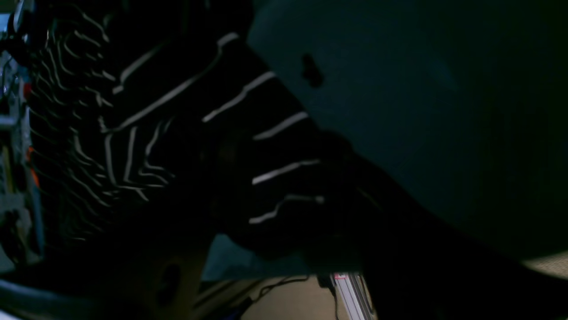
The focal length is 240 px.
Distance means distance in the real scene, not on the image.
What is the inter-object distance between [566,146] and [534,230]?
0.103 feet

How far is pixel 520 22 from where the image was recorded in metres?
0.088

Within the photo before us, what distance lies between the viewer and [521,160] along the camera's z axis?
89 millimetres

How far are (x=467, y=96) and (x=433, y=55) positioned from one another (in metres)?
0.022

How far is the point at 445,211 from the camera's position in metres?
0.102

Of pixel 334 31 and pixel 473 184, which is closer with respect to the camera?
pixel 473 184

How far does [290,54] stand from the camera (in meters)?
0.144

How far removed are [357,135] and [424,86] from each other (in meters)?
0.036

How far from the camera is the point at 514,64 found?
89 millimetres

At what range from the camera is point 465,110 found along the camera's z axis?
0.098 m

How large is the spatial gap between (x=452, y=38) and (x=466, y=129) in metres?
0.038

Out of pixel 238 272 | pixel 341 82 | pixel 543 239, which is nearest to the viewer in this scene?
pixel 543 239

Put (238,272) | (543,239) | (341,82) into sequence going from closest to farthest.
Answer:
1. (543,239)
2. (341,82)
3. (238,272)

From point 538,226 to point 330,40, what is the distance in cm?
11.9

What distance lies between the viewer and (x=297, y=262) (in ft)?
0.489

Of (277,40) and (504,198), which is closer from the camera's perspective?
(504,198)

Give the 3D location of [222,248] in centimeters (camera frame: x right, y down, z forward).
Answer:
(-4.9, 6.9, 19.1)

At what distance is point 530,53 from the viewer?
0.087 m

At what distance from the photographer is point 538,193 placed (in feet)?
0.282

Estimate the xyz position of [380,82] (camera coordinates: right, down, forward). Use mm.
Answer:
(46, -37, 117)

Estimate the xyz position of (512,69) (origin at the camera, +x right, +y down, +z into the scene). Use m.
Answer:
(0.085, -0.034, 0.090)

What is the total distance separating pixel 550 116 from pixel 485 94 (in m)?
0.021

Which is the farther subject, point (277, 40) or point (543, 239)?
point (277, 40)
